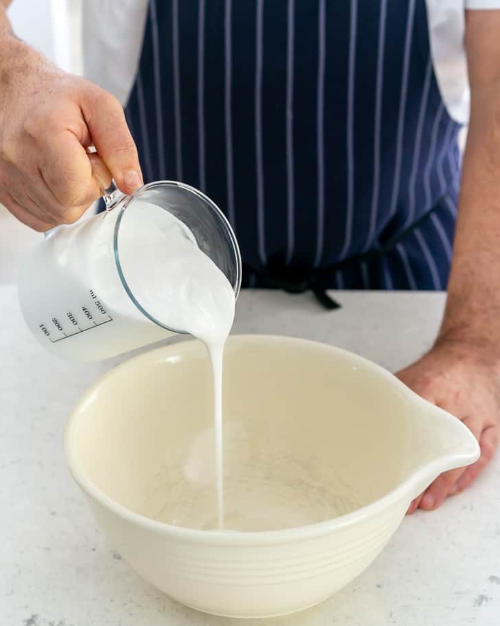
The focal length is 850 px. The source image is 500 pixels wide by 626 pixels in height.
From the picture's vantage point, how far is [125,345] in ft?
2.40

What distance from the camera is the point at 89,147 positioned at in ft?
2.42

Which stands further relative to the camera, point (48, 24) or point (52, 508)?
point (48, 24)

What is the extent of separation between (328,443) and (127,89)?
0.70 m

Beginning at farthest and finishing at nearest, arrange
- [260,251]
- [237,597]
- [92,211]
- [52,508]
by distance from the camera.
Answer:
1. [92,211]
2. [260,251]
3. [52,508]
4. [237,597]

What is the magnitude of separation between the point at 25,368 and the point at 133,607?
423mm

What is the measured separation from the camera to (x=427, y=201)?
137 centimetres

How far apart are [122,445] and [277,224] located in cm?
60

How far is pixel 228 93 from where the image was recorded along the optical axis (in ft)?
4.03

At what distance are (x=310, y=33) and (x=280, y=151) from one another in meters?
0.17

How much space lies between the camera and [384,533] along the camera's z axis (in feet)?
2.06

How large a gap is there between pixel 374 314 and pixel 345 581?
57 cm

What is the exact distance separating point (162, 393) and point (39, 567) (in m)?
0.20

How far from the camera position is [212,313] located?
0.77 metres

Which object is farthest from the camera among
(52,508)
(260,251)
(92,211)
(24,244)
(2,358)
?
(24,244)

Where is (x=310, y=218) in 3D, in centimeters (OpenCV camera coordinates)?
(9, -14, 130)

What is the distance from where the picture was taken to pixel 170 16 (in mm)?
1207

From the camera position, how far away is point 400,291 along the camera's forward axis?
1340 millimetres

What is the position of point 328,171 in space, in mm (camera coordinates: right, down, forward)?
(116, -211, 1270)

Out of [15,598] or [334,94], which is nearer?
[15,598]

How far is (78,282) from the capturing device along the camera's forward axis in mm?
691

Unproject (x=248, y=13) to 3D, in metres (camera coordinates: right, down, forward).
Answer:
(0.00, -0.41, 1.18)

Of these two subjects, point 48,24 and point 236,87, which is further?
point 48,24
